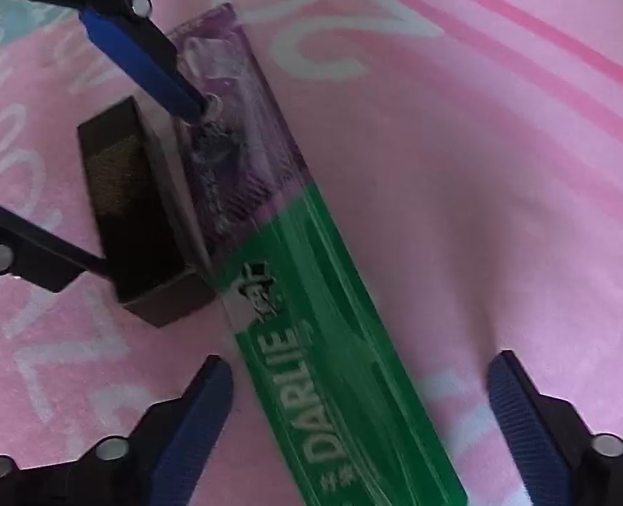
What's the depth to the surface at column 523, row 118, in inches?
6.1in

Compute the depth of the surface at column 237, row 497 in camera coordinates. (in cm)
11.3cm

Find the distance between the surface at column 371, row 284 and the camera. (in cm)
13.5cm

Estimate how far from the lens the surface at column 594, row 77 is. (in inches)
6.3in

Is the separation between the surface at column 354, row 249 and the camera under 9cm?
no

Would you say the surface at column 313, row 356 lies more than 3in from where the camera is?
yes

